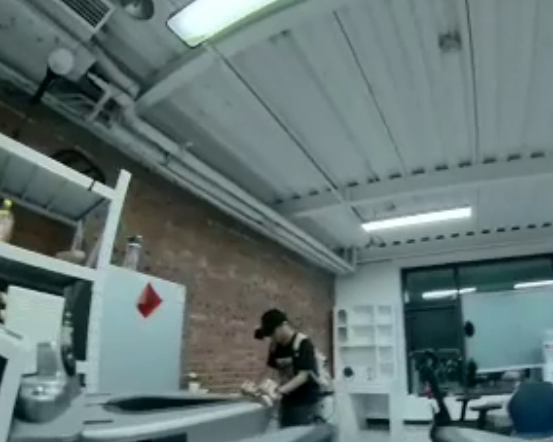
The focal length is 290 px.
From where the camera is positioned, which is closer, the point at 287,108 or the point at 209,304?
the point at 287,108

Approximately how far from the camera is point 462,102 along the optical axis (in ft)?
6.124

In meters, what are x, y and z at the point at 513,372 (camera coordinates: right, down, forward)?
(3.135, 2.024, 2.738)

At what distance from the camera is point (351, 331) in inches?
159.25

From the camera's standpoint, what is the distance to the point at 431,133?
7.297 ft

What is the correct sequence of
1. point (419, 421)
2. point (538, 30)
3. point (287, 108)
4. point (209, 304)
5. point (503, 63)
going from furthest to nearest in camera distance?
point (419, 421), point (209, 304), point (287, 108), point (503, 63), point (538, 30)

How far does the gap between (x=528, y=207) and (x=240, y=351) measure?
12.233ft

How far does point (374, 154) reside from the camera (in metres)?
2.623

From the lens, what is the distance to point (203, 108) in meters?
2.434

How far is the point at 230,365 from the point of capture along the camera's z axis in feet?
8.863

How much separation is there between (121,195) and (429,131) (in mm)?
2189

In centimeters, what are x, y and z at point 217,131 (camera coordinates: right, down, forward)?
(-52.0, -76.2, 266.9)

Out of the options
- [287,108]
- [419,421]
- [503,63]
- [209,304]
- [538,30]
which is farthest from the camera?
[419,421]

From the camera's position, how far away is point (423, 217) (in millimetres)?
2750

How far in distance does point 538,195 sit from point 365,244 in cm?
260.9

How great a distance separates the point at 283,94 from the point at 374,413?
410.5 centimetres

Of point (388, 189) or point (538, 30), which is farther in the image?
point (388, 189)

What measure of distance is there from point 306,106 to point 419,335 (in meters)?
3.481

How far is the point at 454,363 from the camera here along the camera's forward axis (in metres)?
3.270

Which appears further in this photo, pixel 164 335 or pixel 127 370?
pixel 164 335

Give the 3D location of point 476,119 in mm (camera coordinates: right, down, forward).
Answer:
(1473, -882, 1951)

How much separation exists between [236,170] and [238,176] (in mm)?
91

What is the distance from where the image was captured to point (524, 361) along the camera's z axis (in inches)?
105.93
